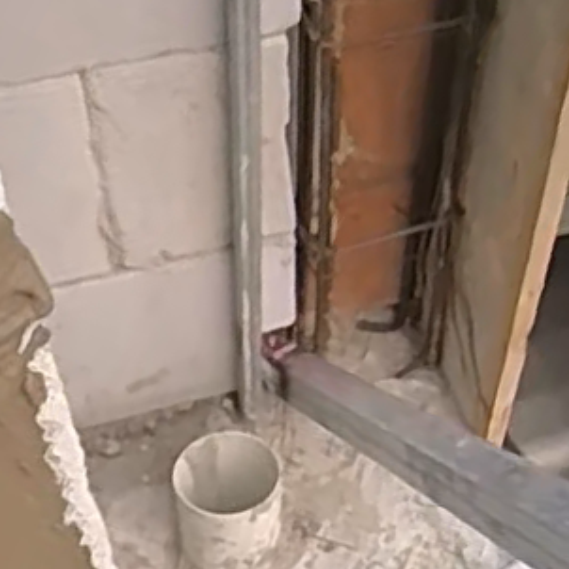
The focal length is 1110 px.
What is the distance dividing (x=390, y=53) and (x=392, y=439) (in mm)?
334

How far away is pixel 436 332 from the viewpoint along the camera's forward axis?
110.2cm

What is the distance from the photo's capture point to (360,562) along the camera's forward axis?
1.008 m

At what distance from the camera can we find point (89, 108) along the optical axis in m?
0.801

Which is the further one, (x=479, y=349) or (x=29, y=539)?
(x=479, y=349)

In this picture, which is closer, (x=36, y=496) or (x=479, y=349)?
(x=36, y=496)

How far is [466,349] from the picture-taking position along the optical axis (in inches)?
40.72

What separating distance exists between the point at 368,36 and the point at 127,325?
1.044ft

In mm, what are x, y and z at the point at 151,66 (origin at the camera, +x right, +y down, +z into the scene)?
(-92, -152, 785)

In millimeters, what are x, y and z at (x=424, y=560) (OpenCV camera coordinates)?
(130, 255, 1009)

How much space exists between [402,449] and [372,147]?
1.190 ft

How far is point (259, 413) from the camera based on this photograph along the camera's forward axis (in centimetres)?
110.2

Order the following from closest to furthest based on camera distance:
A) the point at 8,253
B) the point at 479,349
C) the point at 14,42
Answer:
the point at 8,253 → the point at 14,42 → the point at 479,349

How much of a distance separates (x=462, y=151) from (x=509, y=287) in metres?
0.124

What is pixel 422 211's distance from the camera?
101.0 centimetres

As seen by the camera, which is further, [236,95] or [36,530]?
[236,95]

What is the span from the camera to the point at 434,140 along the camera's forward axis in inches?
37.12

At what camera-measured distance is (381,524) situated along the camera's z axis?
1036mm

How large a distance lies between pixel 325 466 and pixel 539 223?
340 millimetres

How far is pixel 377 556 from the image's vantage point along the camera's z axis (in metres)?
1.011

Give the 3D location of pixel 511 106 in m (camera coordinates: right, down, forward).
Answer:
(0.174, -0.137, 0.844)

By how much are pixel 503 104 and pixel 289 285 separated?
263 millimetres

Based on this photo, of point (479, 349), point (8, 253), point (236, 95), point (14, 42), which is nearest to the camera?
point (8, 253)
